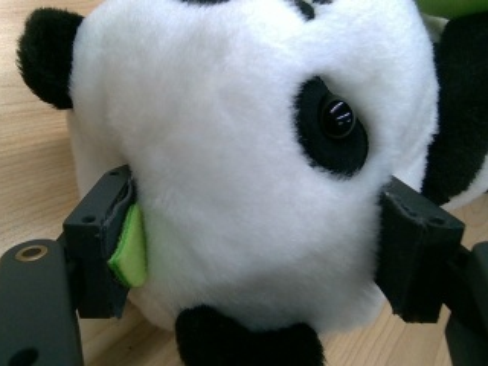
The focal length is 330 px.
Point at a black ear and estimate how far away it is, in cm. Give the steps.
Location: (44, 48)
Edge pixels: (17, 54), (71, 60)
Apparent size = √((71 - 17)² + (60 - 54)²) = 54 px
Actual size ≈ 1.7 cm
Depth = focal length · actual size / apparent size = 330 · 1.7 / 54 = 10.4 cm
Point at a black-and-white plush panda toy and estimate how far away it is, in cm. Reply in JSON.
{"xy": [266, 102], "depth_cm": 8.3}
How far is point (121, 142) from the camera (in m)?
0.098
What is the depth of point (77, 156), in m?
0.134
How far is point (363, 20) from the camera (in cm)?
8.5
